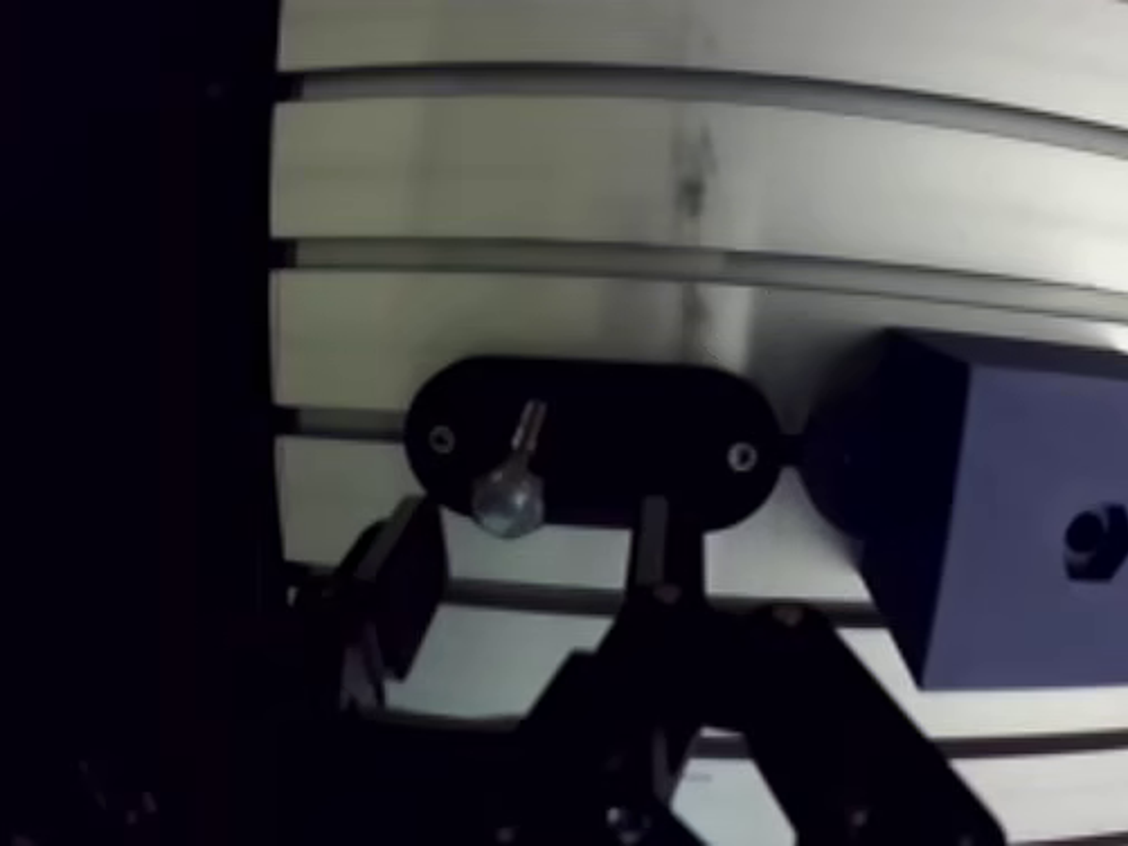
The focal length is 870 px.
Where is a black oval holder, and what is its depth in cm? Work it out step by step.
Pixel: (660, 430)
Endpoints: (406, 435), (784, 452)
Span in pixels = sqrt((784 - 406)^2 + (452 - 435)^2) = 378 px
Actual span ≈ 10.3 cm
Depth = focal length * actual span / span in pixels = 870 * 10.3 / 378 = 23.7 cm
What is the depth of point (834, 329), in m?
0.23
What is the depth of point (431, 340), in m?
0.23
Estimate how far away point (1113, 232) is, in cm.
22.8
